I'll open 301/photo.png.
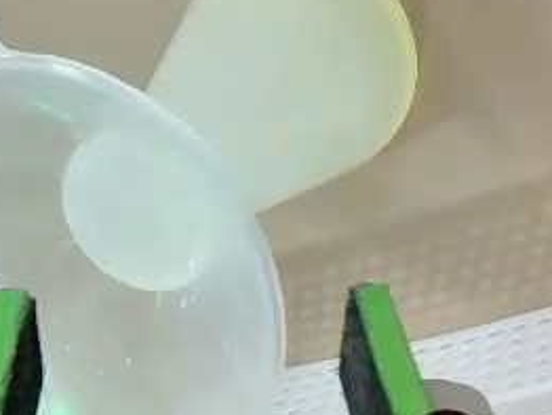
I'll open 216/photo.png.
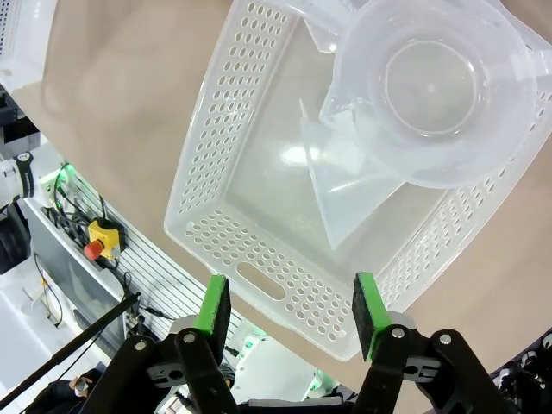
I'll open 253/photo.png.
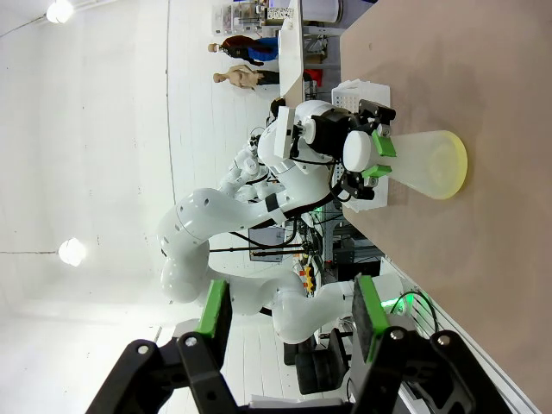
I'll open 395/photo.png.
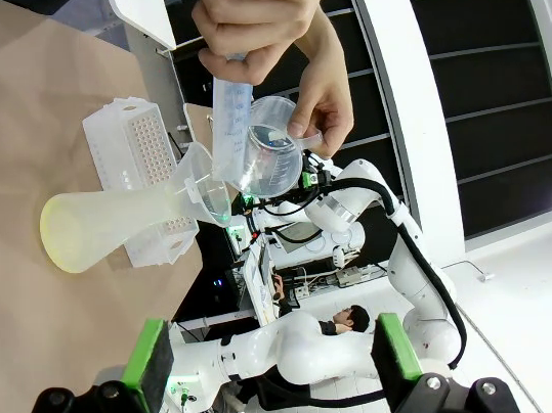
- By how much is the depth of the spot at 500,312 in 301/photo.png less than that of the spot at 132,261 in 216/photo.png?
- 38.0cm
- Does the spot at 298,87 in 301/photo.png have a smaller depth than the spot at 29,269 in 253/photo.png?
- Yes
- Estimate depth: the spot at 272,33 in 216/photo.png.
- Approx. 22.4cm
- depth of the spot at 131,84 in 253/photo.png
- Approx. 326.9cm
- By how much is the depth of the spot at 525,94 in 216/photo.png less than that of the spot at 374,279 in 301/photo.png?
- 23.7cm
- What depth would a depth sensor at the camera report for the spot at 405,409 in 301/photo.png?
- Approx. 11.2cm
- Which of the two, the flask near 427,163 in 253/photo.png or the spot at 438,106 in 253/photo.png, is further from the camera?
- The spot at 438,106 in 253/photo.png
